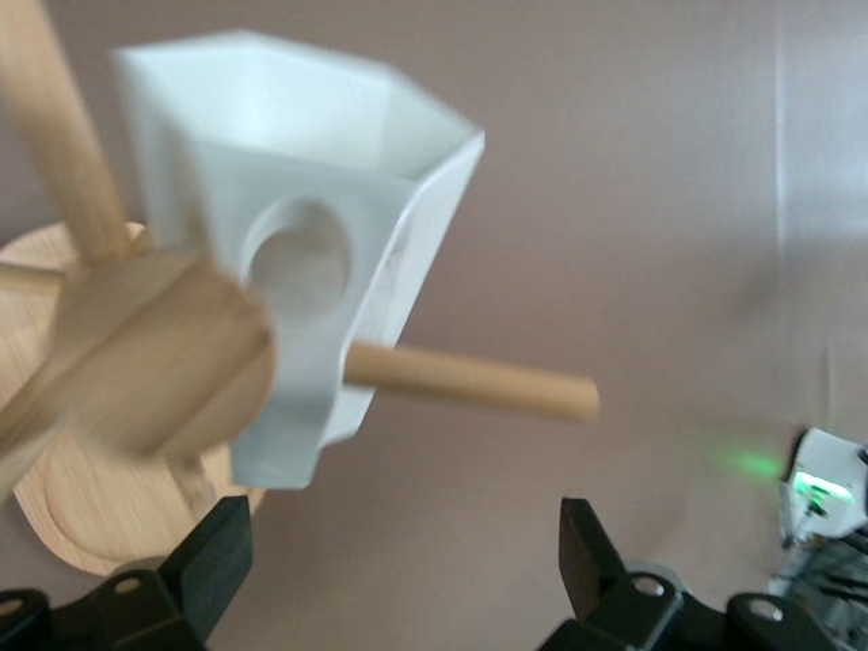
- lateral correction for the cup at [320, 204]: left
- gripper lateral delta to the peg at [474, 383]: right 1.8 cm
